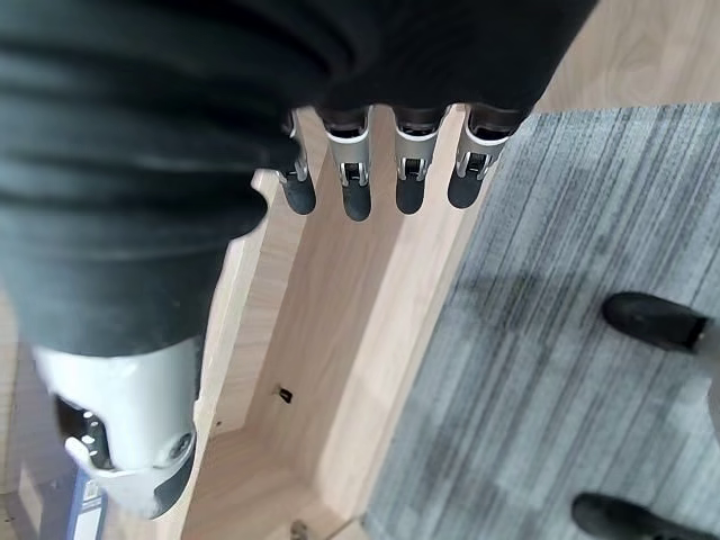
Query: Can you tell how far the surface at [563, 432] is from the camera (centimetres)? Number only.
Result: 54.8
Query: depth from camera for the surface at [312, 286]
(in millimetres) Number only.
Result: 746
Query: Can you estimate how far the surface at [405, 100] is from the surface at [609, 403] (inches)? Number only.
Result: 24.4
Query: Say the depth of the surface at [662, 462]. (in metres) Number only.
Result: 0.481
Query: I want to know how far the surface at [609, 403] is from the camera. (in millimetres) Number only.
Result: 519
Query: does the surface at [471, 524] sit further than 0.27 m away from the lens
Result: yes
